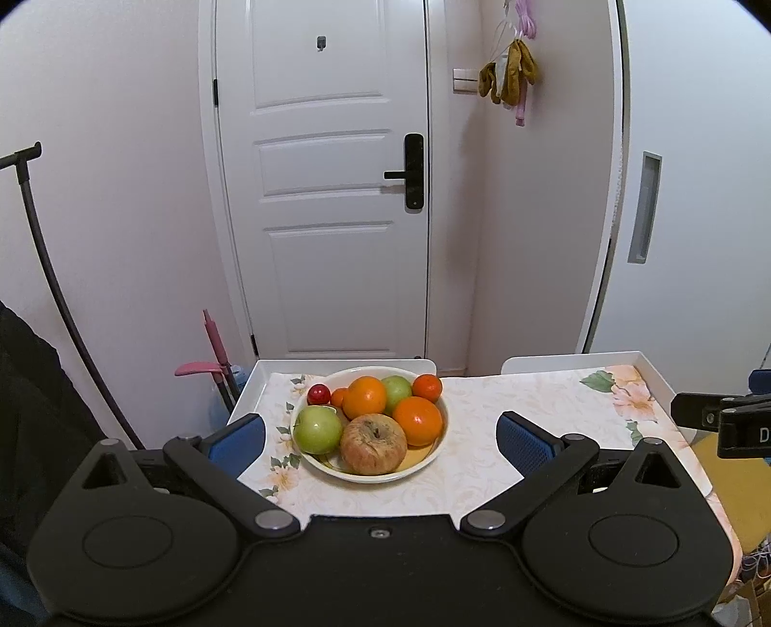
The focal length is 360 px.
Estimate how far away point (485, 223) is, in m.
1.180
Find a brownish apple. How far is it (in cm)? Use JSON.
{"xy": [373, 443], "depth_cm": 35.2}
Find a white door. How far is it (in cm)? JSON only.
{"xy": [327, 192], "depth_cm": 121.1}
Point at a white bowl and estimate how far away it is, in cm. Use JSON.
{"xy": [436, 451], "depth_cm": 37.8}
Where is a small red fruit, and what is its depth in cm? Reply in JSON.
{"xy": [318, 393], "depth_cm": 44.9}
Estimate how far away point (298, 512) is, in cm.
34.4
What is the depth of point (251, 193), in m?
1.202
